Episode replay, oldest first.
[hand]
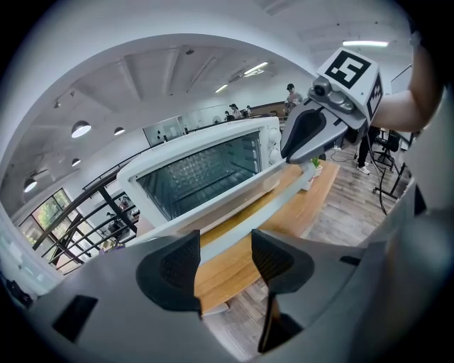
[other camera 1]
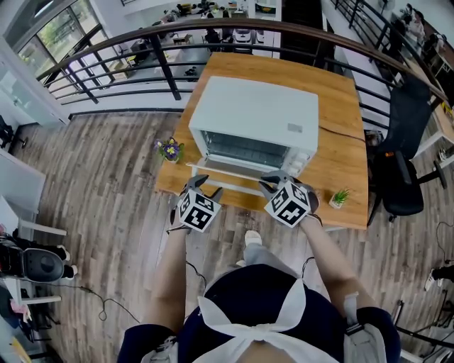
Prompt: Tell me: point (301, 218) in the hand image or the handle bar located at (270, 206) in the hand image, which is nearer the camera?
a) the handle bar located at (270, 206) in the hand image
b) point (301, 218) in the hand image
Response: a

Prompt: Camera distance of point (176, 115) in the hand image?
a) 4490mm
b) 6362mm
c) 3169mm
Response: a

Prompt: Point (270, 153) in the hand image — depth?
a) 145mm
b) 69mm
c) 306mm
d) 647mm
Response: c

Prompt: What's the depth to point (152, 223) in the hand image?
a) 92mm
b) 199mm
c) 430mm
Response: b

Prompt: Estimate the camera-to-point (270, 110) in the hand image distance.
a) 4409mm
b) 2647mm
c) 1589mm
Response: a

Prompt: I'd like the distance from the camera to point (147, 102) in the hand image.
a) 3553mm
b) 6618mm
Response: a

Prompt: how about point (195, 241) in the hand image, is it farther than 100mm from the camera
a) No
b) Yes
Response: a

